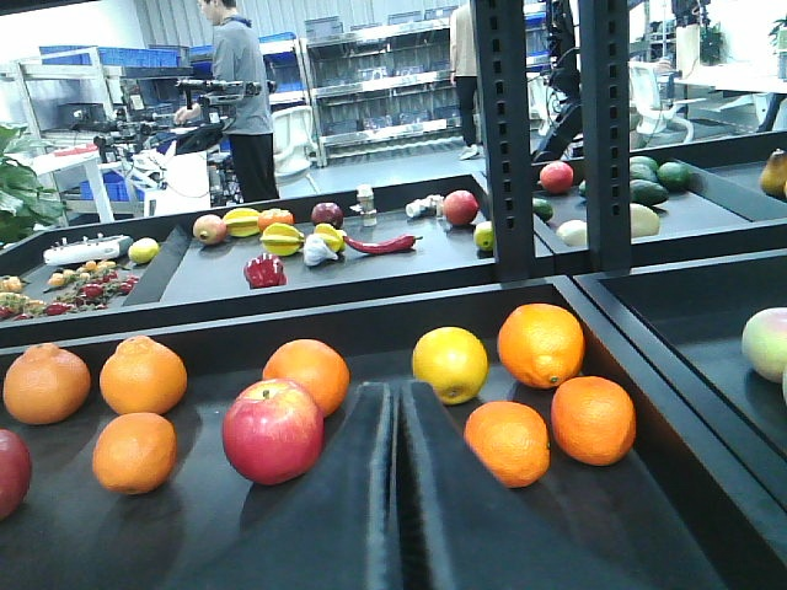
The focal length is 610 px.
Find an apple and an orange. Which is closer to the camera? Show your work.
Apple: at (274, 423), depth ≈ 56.2 cm
Orange: at (47, 380), depth ≈ 73.7 cm
Depths: 56.2 < 73.7
Answer: apple
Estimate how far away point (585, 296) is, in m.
0.775
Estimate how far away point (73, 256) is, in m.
1.447
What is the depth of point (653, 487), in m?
0.524
